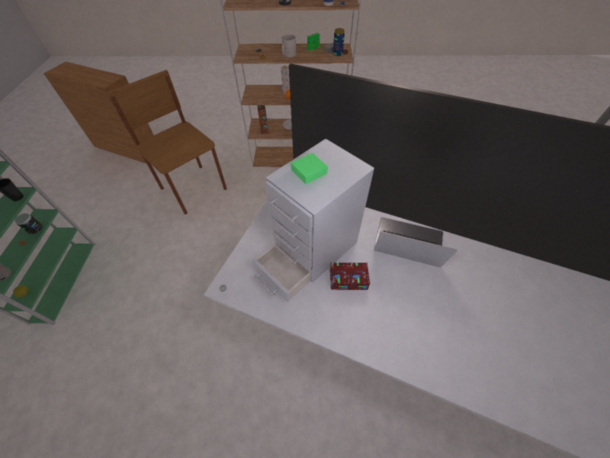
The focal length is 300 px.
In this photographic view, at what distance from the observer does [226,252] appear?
2.174m

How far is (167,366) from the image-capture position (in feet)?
5.631

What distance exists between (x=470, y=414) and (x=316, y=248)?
1.277 m

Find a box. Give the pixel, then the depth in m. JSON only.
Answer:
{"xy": [309, 168], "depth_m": 1.054}

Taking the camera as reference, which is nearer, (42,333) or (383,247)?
(383,247)

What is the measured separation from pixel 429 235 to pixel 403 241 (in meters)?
0.287

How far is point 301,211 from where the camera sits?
1001 millimetres

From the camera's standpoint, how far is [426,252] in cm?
130.7

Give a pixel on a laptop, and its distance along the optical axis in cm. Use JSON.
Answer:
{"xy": [410, 245], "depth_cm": 129.7}

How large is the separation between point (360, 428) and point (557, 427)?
2.762 ft

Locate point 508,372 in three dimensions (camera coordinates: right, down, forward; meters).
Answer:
(0.765, 0.539, 1.130)

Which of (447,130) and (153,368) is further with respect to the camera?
(153,368)

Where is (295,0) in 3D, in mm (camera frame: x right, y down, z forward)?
(-57, -1372, 1811)

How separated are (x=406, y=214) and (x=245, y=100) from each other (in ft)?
4.706

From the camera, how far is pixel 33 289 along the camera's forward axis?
1780 millimetres

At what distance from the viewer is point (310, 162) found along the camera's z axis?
1.073 m

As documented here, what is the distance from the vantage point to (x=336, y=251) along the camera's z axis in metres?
1.343

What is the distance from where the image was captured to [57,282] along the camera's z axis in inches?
79.57

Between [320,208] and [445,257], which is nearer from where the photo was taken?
[320,208]
